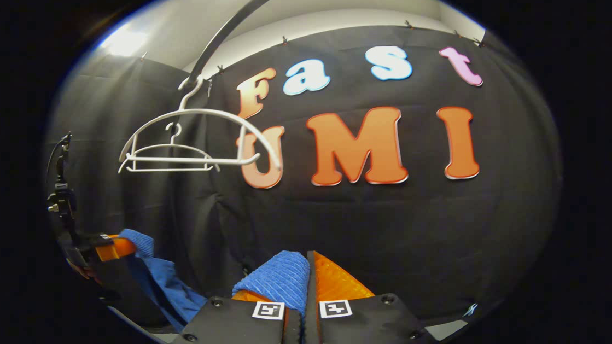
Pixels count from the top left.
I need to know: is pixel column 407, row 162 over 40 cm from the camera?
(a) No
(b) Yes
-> b
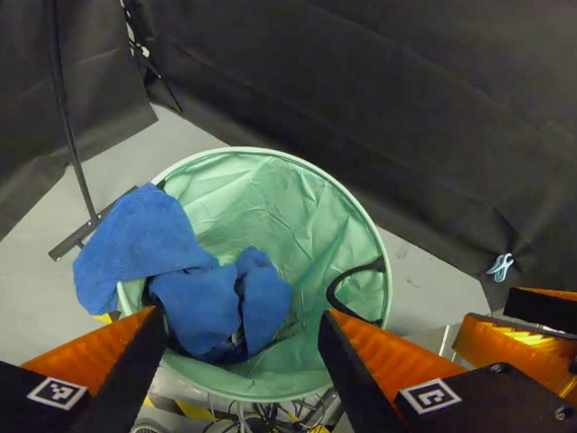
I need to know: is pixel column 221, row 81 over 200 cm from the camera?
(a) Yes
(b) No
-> b
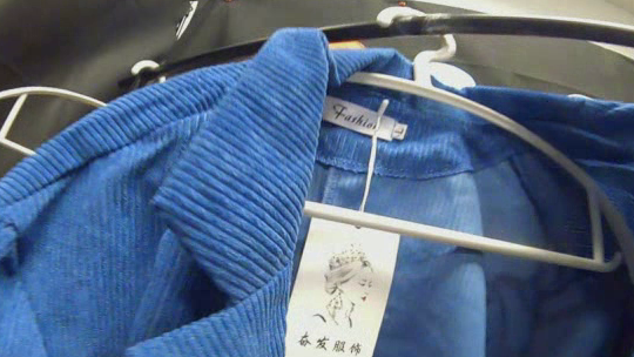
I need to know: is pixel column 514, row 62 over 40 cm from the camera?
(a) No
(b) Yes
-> b
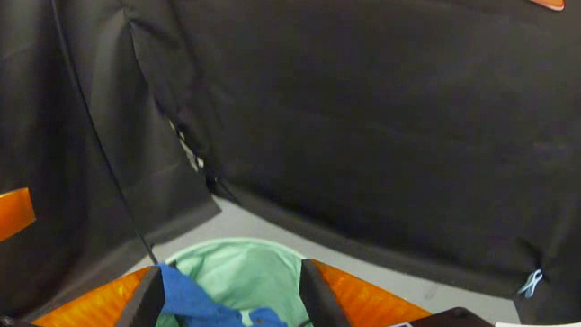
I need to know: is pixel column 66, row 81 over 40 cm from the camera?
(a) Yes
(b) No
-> a
